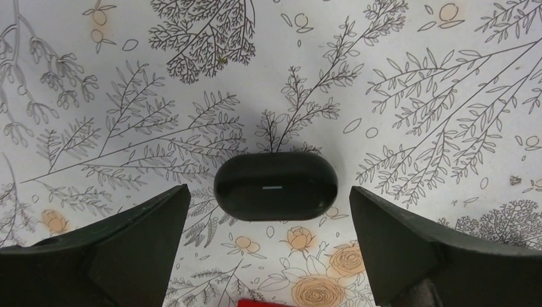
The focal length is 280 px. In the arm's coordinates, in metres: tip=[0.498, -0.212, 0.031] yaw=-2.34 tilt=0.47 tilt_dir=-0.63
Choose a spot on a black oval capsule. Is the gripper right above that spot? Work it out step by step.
Black oval capsule: at (277, 185)
Where the gripper would land: (268, 190)
Offset right in the image ≈ 0.005 m
Offset up in the image ≈ 0.008 m
Image right, in the arm's axes = (cos(yaw), sin(yaw)) = (cos(-2.34), sin(-2.34)) = (-0.696, -0.718)
Image up, in the arm's axes = (-sin(yaw), cos(yaw)) = (0.718, -0.696)
Move = offset right * image right + offset up * image up = 0.005 * (-0.696, -0.718) + 0.008 * (0.718, -0.696) = (0.002, -0.009) m
Goal = tip + move = (0.498, -0.212) + (0.002, -0.009) = (0.500, -0.221) m
Length of the move = sqrt(0.002^2 + (-0.009)^2) = 0.009 m
Lined up (within 0.02 m)? 0.009 < 0.02, so yes
